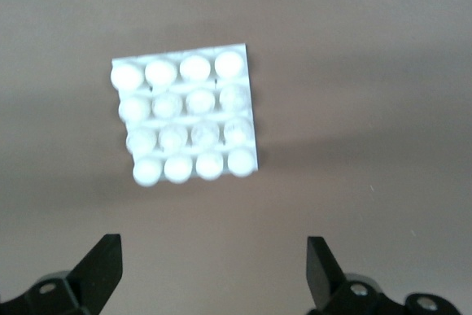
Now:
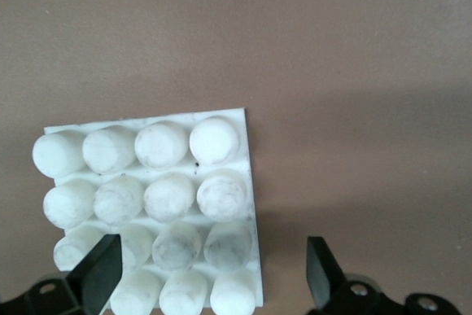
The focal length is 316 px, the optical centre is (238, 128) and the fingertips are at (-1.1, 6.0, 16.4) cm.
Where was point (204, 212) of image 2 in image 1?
[224, 108]
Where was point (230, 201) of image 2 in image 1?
[240, 100]
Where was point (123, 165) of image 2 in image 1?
[170, 82]
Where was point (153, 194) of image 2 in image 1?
[192, 98]
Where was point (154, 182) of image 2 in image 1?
[191, 92]
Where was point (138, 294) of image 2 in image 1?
[183, 161]
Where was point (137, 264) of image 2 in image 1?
[181, 145]
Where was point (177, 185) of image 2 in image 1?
[206, 93]
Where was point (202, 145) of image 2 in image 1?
[222, 67]
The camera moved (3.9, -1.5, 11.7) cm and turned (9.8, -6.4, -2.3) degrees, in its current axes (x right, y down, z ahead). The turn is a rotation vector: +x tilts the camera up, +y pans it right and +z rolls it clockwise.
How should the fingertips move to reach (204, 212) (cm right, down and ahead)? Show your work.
In image 1: (224, 108)
Lens distortion: small
With the camera's turn undone = (224, 108) rotated by (-9.8, 6.4, 2.3) degrees = (259, 162)
Parallax in x = 259 - 204 = 55 px
Pixels from centre = 259 - 238 = 21 px
Depth = (focal length × move right - pixels from centre × move ahead) / parallax = (316 × 3.9 - 21 × 11.7) / 55 = (1232.4 - 245.7) / 55 = 986.7 / 55 = 17.9 cm
Right of the camera = (x - centre x) × depth / focal length = (204 - 238) × 17.9 / 316 = -1.9 cm
Down from the camera = (y - centre y) × depth / focal length = (212 - 128) × 17.9 / 316 = 4.8 cm
From the fingertips = (right, down, depth) - fingertips = (-1.9, 4.8, 17.9) - (-1.1, 6.0, 16.4) = (-0.8, -1.2, 1.5) cm
Would closing now pinch that exact spot? no
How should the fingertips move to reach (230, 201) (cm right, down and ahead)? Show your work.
In image 1: (240, 100)
Lens distortion: small
With the camera's turn undone = (240, 100) rotated by (-9.8, 6.4, 2.3) degrees = (276, 155)
Parallax in x = 276 - 230 = 46 px
Pixels from centre = 276 - 238 = 38 px
Depth = (focal length × move right - pixels from centre × move ahead) / parallax = (316 × 3.9 - 38 × 11.7) / 46 = (1232.4 - 444.6) / 46 = 787.8 / 46 = 17.1 cm
Right of the camera = (x - centre x) × depth / focal length = (230 - 238) × 17.1 / 316 = -0.4 cm
Down from the camera = (y - centre y) × depth / focal length = (201 - 128) × 17.1 / 316 = 4.0 cm
From the fingertips = (right, down, depth) - fingertips = (-0.4, 4.0, 17.1) - (-1.1, 6.0, 16.4) = (0.7, -2.0, 0.7) cm
Would closing now pinch that exact spot? no
